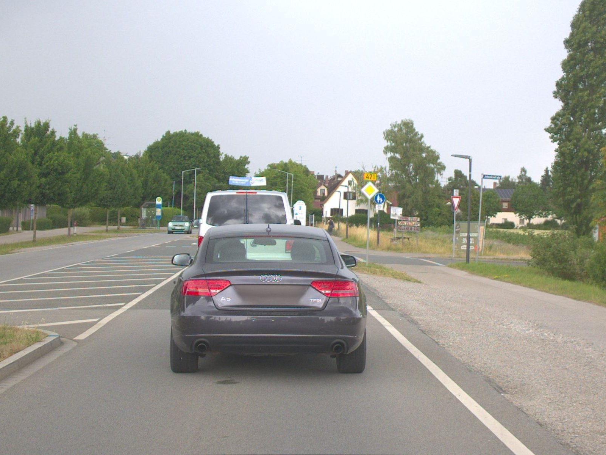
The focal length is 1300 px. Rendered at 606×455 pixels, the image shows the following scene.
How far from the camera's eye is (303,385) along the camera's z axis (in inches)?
449

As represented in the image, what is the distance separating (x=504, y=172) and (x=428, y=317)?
30133mm

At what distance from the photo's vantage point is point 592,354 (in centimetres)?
1582

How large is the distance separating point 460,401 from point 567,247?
34141 millimetres

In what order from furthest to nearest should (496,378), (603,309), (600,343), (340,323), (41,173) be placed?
1. (41,173)
2. (603,309)
3. (600,343)
4. (496,378)
5. (340,323)

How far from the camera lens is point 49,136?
2955 inches

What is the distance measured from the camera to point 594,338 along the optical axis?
18.3 meters

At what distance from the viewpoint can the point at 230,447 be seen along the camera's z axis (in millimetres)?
8397

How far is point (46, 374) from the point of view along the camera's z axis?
1205cm

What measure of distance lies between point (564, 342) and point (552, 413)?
280 inches

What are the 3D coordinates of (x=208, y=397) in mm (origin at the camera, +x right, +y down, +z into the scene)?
(-781, 1387, 10695)

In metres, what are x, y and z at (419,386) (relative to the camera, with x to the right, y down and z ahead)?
(1.02, 1.39, 11.42)

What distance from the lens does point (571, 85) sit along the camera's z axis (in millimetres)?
60618

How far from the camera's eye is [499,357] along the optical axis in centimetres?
1441

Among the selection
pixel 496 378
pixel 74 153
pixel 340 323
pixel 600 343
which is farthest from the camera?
pixel 74 153

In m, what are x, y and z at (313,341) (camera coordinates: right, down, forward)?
(0.09, 0.96, 11.05)

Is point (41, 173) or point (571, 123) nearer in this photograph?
point (571, 123)

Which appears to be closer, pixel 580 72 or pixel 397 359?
pixel 397 359

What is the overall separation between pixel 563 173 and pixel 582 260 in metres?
17.7

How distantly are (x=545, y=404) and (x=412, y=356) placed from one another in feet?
9.83

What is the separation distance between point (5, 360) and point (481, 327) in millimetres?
8363

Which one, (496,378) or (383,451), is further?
(496,378)

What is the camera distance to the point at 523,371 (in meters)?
13.1
